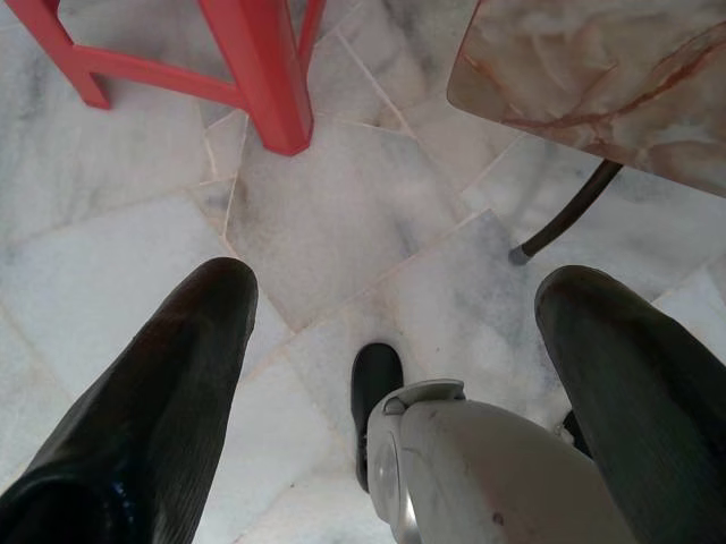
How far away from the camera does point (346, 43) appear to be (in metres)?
0.691

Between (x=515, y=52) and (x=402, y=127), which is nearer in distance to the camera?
(x=515, y=52)

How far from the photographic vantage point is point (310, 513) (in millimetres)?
609

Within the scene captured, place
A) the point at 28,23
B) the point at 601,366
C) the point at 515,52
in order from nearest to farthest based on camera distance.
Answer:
1. the point at 601,366
2. the point at 515,52
3. the point at 28,23

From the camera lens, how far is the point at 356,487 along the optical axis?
0.615m

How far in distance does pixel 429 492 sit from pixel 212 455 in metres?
0.132

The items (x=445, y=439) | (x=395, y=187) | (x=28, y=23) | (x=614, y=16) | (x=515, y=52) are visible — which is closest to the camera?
(x=445, y=439)

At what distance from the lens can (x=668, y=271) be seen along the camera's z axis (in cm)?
67.7

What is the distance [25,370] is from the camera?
619mm

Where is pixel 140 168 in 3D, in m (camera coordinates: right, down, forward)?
(-0.320, -0.145, 0.652)

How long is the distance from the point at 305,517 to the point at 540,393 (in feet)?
1.192

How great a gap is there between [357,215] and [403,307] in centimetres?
14.6

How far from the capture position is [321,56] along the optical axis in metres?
0.687

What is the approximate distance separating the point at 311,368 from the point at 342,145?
0.323m

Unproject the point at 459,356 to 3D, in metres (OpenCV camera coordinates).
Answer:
(0.134, 0.122, 0.644)

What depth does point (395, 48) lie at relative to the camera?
69.3cm

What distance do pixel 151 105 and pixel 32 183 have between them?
7.82 inches

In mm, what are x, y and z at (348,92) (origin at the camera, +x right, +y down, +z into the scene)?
(-23, -264, 681)

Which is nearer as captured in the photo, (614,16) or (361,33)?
(614,16)

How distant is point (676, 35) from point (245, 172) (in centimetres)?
52.5

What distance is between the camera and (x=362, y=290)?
647 mm

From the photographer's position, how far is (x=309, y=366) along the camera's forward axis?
0.630m
